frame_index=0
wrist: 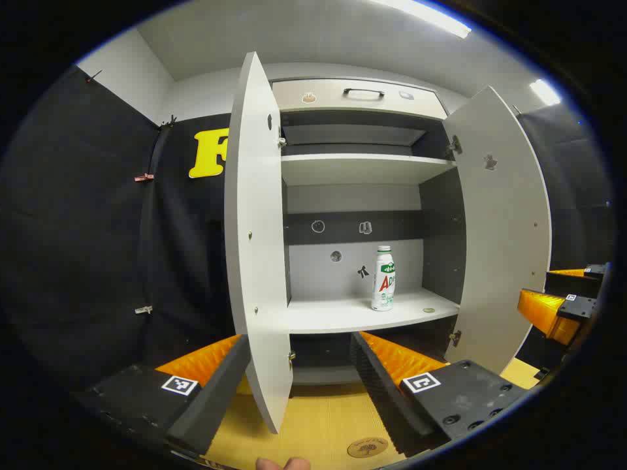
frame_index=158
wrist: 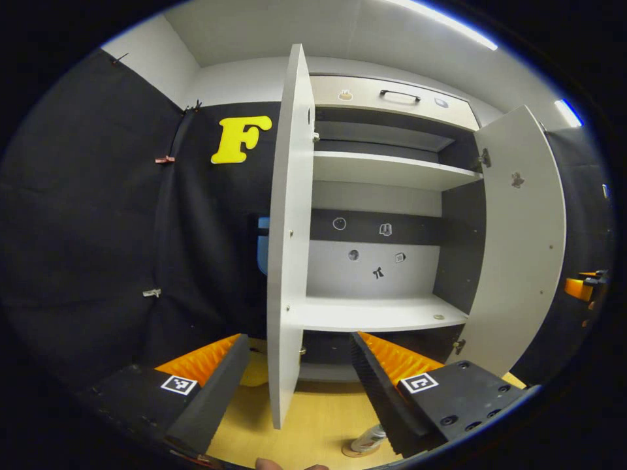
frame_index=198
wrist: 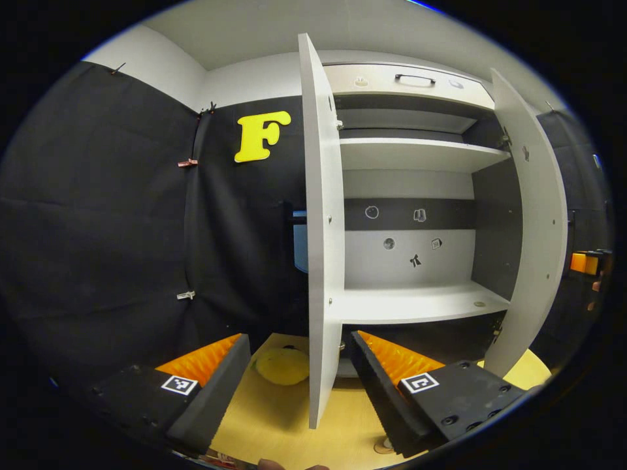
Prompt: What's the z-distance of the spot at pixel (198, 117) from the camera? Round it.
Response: roughly 87cm

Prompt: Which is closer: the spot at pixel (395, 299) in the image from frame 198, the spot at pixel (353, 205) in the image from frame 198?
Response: the spot at pixel (395, 299) in the image from frame 198

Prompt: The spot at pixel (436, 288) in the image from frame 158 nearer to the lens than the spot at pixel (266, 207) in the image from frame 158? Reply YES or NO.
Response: YES

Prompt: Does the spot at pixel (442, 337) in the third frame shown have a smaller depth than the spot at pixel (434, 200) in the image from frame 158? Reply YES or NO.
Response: YES

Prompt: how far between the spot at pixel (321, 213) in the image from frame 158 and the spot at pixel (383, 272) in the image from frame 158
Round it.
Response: roughly 32cm

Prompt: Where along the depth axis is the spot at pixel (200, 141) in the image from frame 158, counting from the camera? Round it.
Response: roughly 86cm

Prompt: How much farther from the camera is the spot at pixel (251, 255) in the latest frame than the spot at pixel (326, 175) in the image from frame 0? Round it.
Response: 32cm

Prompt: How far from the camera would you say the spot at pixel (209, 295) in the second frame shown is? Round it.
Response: roughly 89cm

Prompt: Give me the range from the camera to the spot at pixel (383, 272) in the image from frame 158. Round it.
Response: roughly 70cm

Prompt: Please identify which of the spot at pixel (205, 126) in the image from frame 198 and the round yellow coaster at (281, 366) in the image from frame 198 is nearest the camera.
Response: the round yellow coaster at (281, 366) in the image from frame 198

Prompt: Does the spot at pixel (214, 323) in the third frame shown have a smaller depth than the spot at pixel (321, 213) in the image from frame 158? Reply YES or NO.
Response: NO

